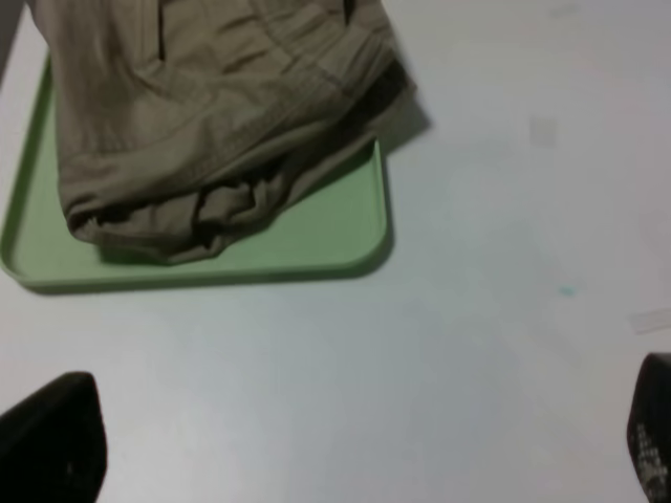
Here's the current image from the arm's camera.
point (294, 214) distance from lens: 450 mm.
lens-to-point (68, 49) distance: 447 mm.
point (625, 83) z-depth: 505 mm.
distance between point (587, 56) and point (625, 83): 39 mm.
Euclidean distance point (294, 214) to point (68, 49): 194 mm.
